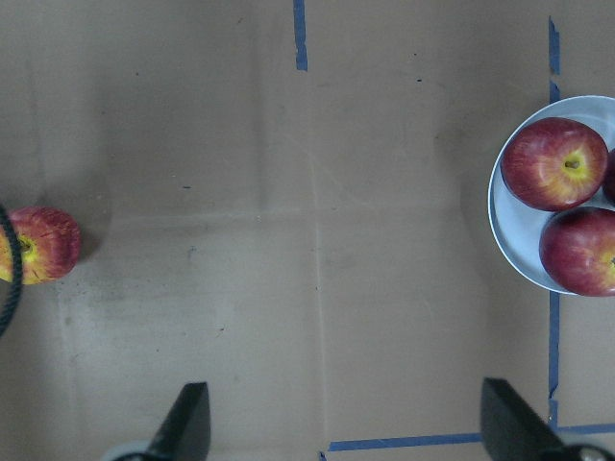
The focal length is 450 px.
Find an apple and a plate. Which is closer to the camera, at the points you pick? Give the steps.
Apple: at (553, 162), depth ≈ 35.3 cm
Plate: at (517, 225), depth ≈ 42.2 cm
Compare the depths: 35.3 < 42.2
Closer: apple
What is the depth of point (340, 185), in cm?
42.3
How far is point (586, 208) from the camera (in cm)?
39.1
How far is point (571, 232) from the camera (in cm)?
37.9
